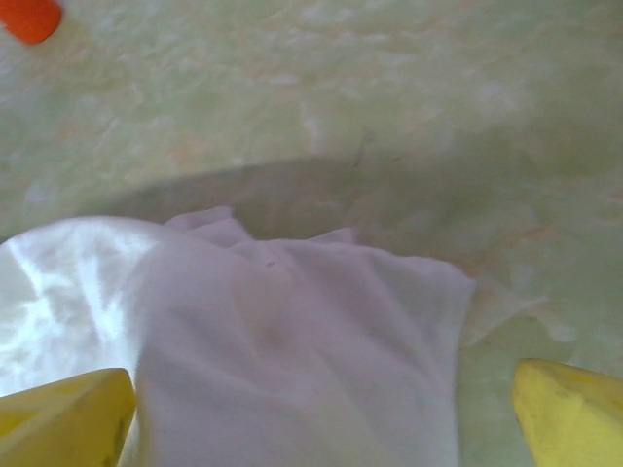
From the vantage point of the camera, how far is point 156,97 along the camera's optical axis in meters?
0.296

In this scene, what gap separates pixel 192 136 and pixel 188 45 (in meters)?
0.086

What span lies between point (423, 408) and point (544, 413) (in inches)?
4.50

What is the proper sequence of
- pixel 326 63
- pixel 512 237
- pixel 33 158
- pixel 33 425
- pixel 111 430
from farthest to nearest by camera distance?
pixel 33 158
pixel 326 63
pixel 512 237
pixel 111 430
pixel 33 425

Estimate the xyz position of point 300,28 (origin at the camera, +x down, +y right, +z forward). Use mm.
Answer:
(-153, -10, 280)

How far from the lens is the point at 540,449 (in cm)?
8.4

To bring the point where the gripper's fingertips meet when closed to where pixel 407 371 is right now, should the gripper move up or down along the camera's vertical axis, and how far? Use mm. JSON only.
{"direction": "down", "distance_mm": 32}

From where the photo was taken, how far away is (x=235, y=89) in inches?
11.00

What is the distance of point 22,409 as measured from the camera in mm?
72

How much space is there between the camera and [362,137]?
0.243 metres

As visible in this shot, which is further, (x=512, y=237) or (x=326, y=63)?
(x=326, y=63)

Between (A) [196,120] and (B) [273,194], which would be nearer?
(B) [273,194]

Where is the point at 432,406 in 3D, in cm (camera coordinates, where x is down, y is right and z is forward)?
(8.5, 5.9, 18.7)

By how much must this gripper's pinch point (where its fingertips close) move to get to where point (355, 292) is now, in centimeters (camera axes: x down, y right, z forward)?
(-0.6, 2.0, 10.8)

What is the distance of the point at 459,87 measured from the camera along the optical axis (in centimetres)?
23.6

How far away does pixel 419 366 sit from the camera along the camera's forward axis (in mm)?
191

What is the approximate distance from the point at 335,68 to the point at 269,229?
0.400ft

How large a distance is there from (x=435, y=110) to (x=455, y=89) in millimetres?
19

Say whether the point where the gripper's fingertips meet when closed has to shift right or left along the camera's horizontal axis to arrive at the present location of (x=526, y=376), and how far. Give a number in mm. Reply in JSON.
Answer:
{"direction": "right", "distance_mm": 48}

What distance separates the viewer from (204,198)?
0.260 metres

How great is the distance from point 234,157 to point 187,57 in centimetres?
10.5

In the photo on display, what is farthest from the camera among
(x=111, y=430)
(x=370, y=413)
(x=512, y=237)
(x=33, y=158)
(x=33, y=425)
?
(x=33, y=158)

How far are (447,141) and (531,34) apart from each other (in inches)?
3.47

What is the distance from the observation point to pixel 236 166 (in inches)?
10.25

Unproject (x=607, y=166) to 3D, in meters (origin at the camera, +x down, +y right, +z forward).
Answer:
(-0.036, 0.159, 0.203)

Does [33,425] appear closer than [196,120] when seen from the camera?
Yes

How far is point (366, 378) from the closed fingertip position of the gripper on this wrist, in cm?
9.8
